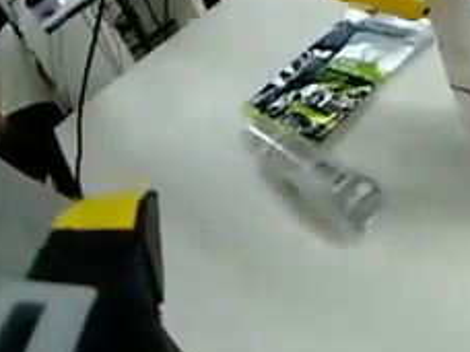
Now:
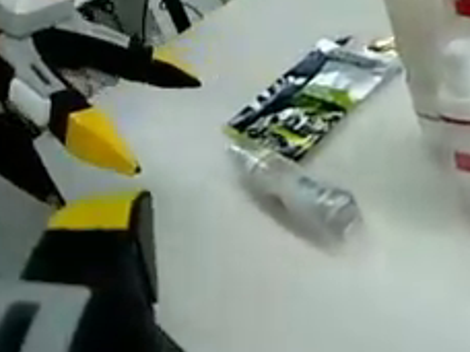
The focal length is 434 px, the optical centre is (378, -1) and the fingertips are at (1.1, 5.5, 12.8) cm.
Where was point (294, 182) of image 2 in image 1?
[312, 167]
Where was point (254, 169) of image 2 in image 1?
[269, 153]
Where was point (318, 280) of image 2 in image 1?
[334, 276]
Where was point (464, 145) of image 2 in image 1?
out of view
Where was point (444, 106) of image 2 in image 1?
out of view
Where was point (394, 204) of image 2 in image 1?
[423, 192]
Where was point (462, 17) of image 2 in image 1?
out of view
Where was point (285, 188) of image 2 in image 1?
[302, 174]
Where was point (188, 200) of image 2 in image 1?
[202, 187]
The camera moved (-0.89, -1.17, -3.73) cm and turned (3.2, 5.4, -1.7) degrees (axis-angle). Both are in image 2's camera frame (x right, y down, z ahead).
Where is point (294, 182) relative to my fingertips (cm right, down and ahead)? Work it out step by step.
In image 1: (312, 167)
Lens distortion: large, but it has little effect on this depth
Corrected for the turn = (312, 167) rotated by (-3.2, -5.4, 1.7) degrees = (262, 196)
Parallax in x = 262 - 294 = -32 px
Pixels from centre = 262 - 378 = -116 px
Depth = (focal length · move right - pixels from centre · move ahead) / parallax = (434 · (-0.89) - (-116) · (-3.73)) / (-32) = (-386.26 - 432.68) / (-32) = -818.94 / (-32) = 25.6 cm
Right of the camera ≈ -5.3 cm
Down from the camera ≈ 11.7 cm
Offset = (right, down, depth) - fingertips = (-5.3, 11.7, 25.6) - (1.1, 5.5, 12.8) = (-6.4, 6.2, 12.8) cm
Between the fingers? no
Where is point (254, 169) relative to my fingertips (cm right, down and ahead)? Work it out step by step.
In image 1: (269, 153)
Lens distortion: too large to triangulate
Estimated depth ≈ 28.6 cm
Right of the camera ≈ -8.9 cm
Down from the camera ≈ 12.3 cm
Offset = (right, down, depth) - fingertips = (-8.9, 12.3, 28.6) - (1.1, 5.5, 12.8) = (-10.0, 6.8, 15.8) cm
Between the fingers? no
